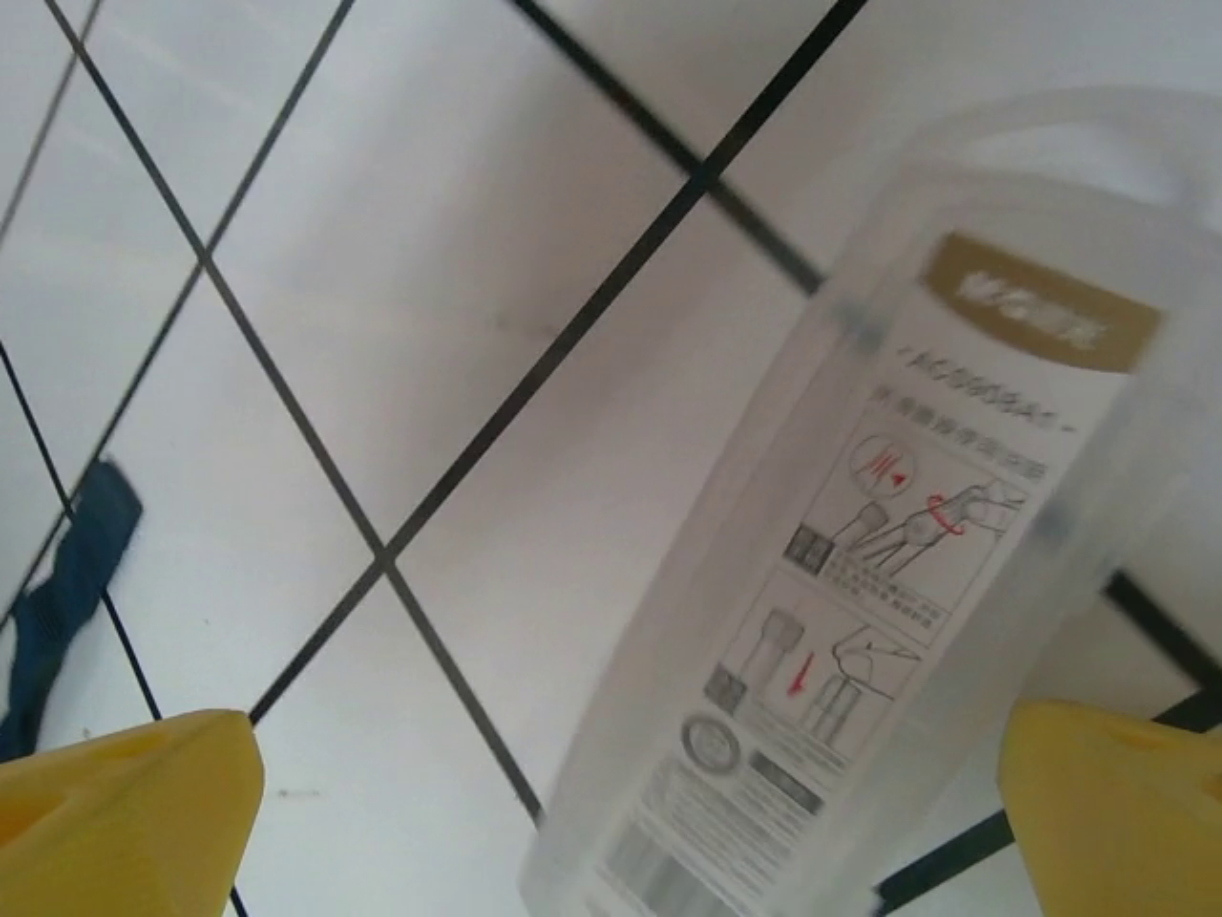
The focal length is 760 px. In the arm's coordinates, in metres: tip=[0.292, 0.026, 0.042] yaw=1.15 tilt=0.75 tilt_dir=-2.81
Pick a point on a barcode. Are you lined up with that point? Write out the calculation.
Barcode: pixel (652, 874)
Going straight down, the gripper lands at: (732, 690)
Error right in the image: about -0.015 m
Error up in the image: about -0.032 m
Image right, in the arm's axes = (cos(yaw), sin(yaw)) = (cos(1.15), sin(1.15)) = (0.408, 0.913)
Image up, in the arm's axes = (-sin(yaw), cos(yaw)) = (-0.913, 0.408)
Move = error right * image right + error up * image up = -0.015 * (0.408, 0.913) + (-0.032) * (-0.913, 0.408) = (0.023, -0.027) m
New position = tip + move = (0.292, 0.026) + (0.023, -0.027) = (0.315, -0.001) m
Distance to move = sqrt(0.023^2 + (-0.027)^2) = 0.035 m
Lined up (within 0.02 m)? 0.035 >= 0.02, so no
